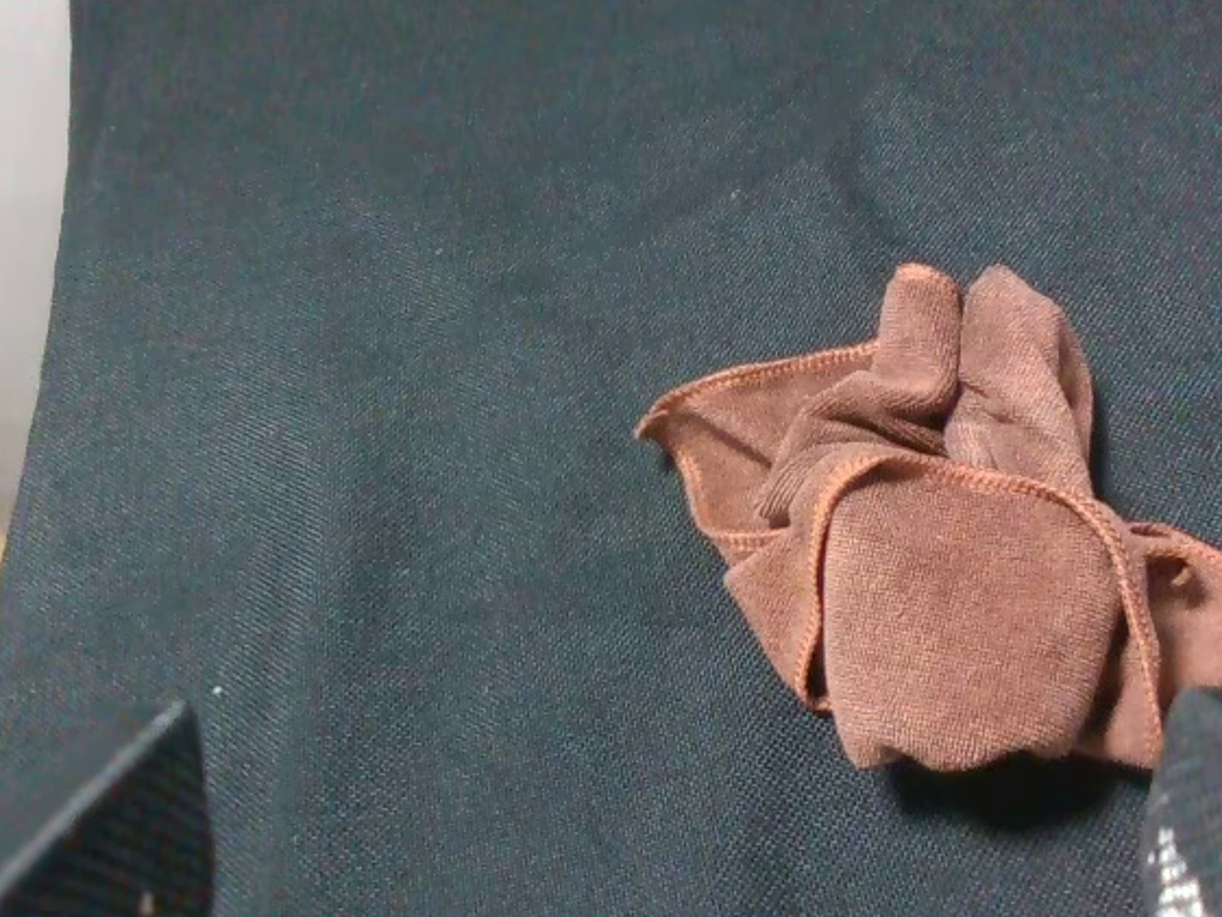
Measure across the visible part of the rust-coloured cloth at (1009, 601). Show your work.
Actual span ≈ 14.8 cm
Edges: (839, 351), (1120, 763)
Apparent span = √((1120 − 839)² + (763 − 351)²) = 499 px
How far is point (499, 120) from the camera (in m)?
0.523
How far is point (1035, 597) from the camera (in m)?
0.333
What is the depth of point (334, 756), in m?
0.390
